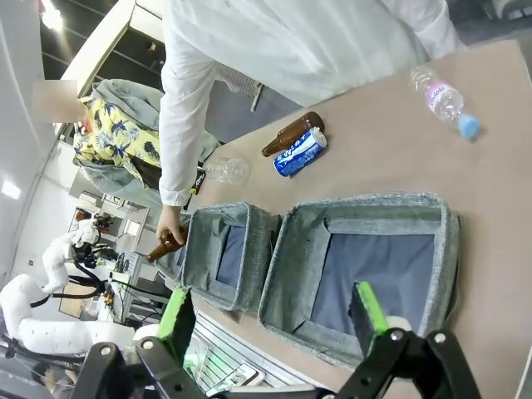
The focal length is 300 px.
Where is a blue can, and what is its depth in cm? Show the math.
Position in the image: (311, 145)
Opposite edges: (293, 144), (308, 162)
Span in the image = sqrt((308 - 293)^2 + (162 - 144)^2) = 23 px
Real span: about 5.1 cm
Distance from the camera = focal length * real span / span in the image = 300 * 5.1 / 23 = 66.5 cm
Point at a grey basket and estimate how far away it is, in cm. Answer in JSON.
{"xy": [401, 215], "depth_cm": 40.2}
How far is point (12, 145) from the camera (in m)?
2.909
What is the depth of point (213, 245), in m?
0.834
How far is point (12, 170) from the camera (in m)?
3.210
